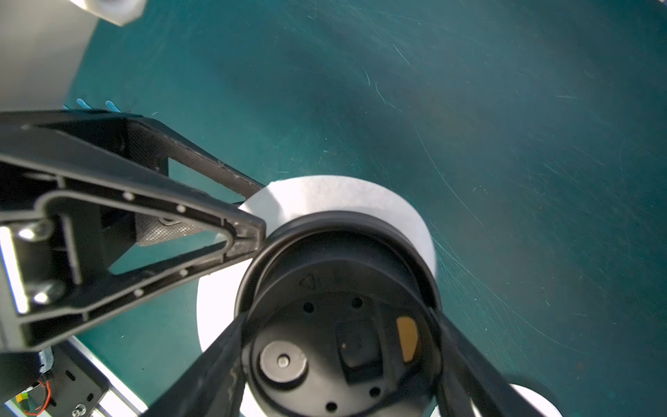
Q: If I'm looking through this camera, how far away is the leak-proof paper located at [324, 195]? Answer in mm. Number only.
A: 108
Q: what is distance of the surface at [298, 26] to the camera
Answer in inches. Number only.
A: 11
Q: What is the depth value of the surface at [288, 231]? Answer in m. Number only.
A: 0.10
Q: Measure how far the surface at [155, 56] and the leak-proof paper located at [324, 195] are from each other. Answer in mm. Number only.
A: 327
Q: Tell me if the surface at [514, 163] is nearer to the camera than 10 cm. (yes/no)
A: No
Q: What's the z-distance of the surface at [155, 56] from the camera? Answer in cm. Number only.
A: 29
